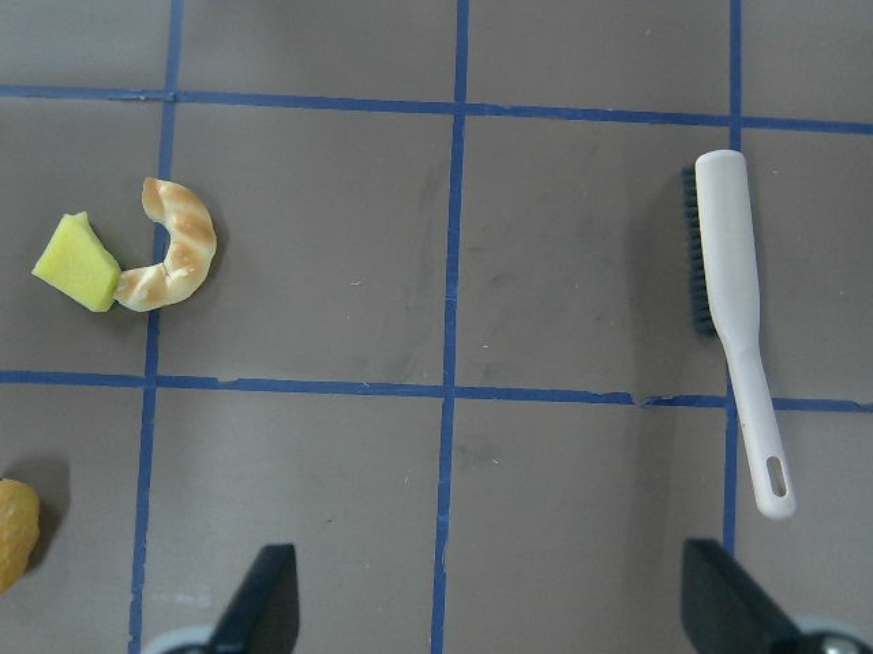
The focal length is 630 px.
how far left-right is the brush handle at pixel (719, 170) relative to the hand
Right 20.0 centimetres.
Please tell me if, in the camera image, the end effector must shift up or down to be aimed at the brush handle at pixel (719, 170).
Up.
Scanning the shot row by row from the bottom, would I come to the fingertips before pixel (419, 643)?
No.
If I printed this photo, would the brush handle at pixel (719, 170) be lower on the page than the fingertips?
No.
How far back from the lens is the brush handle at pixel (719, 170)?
48.5 centimetres.
